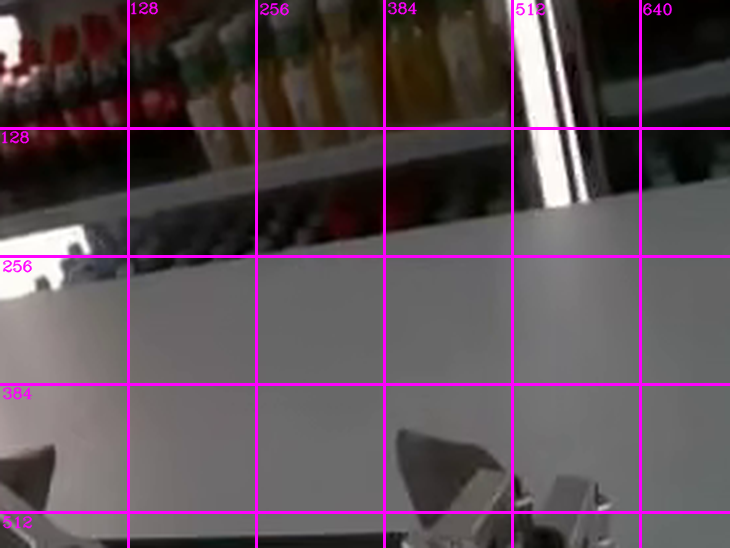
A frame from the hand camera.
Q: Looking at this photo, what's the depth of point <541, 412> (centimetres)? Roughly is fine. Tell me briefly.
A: Estimated at 42 cm.
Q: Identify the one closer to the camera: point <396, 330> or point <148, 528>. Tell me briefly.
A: point <148, 528>
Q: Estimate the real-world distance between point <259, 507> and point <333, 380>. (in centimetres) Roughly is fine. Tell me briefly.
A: That's roughly 10 cm.
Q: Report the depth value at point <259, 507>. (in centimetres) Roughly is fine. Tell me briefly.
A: Depth: 41 cm.
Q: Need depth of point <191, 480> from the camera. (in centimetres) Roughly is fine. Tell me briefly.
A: Maybe 44 cm.
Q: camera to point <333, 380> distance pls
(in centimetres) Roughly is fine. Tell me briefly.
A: I'd say 50 cm.
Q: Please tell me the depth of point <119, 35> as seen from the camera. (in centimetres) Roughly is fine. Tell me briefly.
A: Looks like 126 cm.
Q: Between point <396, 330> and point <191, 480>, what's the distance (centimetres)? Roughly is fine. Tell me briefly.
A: Straight line: 16 cm.
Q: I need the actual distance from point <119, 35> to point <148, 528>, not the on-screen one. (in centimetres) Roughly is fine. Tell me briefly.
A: Estimated: 100 cm.
